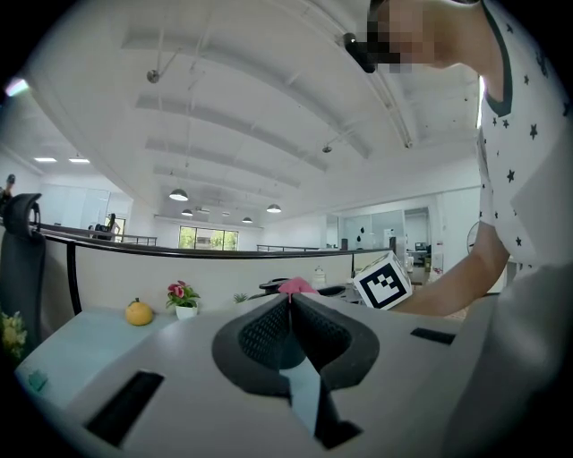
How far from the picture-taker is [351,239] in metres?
5.167

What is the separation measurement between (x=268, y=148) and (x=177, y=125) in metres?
2.394

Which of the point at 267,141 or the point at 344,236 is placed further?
the point at 344,236

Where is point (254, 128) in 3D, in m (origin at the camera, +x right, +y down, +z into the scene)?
(-0.762, -2.340, 2.731)

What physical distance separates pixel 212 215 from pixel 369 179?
5.915m

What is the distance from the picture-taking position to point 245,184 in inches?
203.11

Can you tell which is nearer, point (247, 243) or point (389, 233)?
point (389, 233)

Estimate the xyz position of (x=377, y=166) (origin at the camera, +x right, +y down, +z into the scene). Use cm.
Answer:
(244.3, -163.6, 308.0)

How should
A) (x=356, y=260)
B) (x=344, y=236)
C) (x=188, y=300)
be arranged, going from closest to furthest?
(x=188, y=300) → (x=356, y=260) → (x=344, y=236)

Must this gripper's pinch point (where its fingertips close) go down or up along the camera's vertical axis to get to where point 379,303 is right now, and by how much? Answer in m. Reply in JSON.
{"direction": "down", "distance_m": 0.056}

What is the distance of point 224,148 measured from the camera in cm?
334.8

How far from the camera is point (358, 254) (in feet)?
4.069

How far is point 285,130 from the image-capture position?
9.178 ft

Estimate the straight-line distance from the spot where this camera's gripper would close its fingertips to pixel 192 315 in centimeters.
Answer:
50.7

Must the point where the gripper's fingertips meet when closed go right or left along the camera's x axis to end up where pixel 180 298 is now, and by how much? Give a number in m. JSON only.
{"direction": "left", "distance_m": 0.377}

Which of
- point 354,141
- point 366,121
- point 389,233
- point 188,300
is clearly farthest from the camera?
point 389,233

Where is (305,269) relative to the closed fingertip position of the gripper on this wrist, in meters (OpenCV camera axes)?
(0.109, 0.213, 0.706)

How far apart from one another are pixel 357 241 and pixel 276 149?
14.381ft

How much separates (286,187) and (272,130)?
2.626 m

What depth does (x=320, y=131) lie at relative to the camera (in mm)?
2748

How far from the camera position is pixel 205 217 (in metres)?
5.461

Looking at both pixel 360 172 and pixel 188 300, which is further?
pixel 360 172

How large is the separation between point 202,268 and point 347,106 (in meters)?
3.199

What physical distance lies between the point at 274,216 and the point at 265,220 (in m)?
0.555

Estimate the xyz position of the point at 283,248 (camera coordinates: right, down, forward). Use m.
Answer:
(-0.148, 0.857, 5.407)

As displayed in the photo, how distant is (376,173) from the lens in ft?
10.215

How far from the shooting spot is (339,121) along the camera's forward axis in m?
2.315
